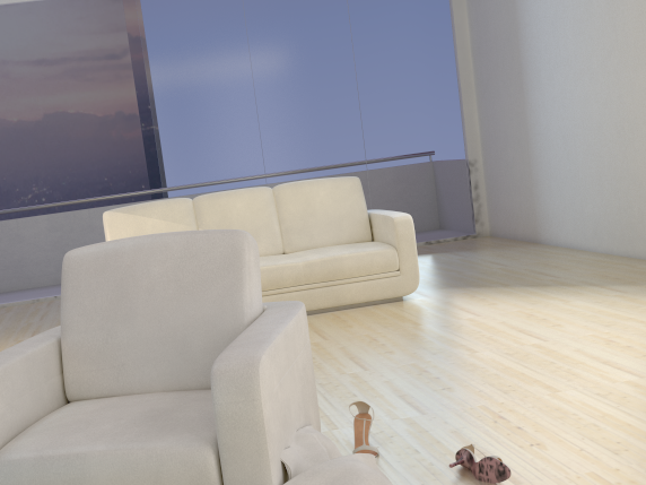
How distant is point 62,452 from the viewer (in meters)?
2.53

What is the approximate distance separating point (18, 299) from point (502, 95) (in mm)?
4904

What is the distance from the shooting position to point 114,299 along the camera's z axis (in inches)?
122

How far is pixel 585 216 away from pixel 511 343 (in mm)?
3303

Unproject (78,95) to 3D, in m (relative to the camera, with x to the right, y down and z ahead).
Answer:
(-3.77, -2.26, 15.32)

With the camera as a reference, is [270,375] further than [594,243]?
No

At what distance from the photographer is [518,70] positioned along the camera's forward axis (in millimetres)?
8879

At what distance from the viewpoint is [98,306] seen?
3097 mm

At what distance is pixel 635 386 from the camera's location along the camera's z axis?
3944 millimetres

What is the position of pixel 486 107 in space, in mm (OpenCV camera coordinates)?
(1538, -1269, 9728)

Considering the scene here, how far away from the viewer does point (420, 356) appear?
16.1 feet

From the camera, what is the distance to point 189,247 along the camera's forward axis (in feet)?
10.2

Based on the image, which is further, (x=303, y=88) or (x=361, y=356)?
(x=303, y=88)

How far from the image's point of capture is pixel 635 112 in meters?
7.09

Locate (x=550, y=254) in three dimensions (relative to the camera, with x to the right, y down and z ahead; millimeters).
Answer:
(1792, 103, 8092)

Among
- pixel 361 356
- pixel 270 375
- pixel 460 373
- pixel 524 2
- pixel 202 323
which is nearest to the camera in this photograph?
pixel 270 375

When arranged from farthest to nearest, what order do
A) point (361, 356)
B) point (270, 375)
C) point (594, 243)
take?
point (594, 243), point (361, 356), point (270, 375)

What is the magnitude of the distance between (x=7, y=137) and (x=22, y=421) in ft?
40.1

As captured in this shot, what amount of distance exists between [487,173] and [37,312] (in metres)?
4.48

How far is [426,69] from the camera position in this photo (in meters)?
9.88

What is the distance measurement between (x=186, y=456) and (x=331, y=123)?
7.46 m

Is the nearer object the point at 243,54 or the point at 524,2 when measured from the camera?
the point at 524,2

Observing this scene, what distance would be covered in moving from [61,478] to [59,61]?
528 inches
